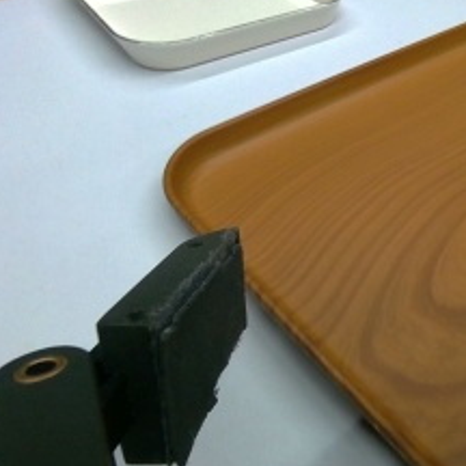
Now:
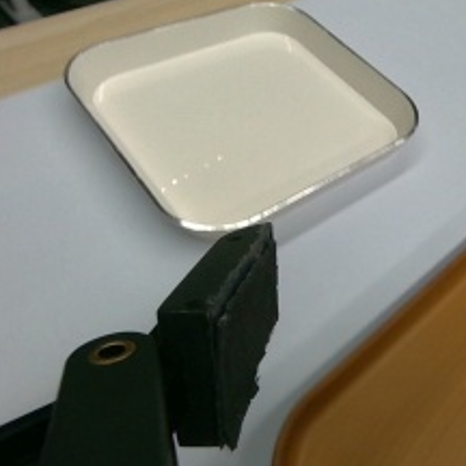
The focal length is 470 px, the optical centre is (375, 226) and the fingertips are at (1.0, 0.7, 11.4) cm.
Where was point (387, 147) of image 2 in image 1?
[310, 7]
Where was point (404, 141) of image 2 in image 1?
[327, 5]
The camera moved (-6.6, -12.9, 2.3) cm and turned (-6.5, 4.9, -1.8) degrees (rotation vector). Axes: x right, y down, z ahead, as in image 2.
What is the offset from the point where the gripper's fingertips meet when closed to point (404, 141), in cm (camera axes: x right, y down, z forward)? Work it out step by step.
In image 1: (327, 5)
Lens distortion: small
Without the rotation = (327, 5) rotated by (6.5, -4.9, 1.8) degrees = (290, -70)
Parallax in y = -70 - 141 = -211 px
Pixels from centre = -70 - 226 = -296 px
Depth = (focal length * move down - pixels from centre * move ahead) / parallax = (470 * (-12.9) - (-296) * 2.3) / (-211) = (-6063 - (-680.8)) / (-211) = -5382.2 / (-211) = 25.5 cm
Right of the camera = (x - centre x) * depth / focal length = (404 - 375) * 25.5 / 470 = 1.6 cm
Down from the camera = (y - centre y) * depth / focal length = (141 - 226) * 25.5 / 470 = -4.6 cm
From the fingertips = (right, down, depth) - fingertips = (1.6, -4.6, 25.5) - (1.0, 0.7, 11.4) = (0.6, -5.3, 14.1) cm
Would closing now pinch that exact spot? no
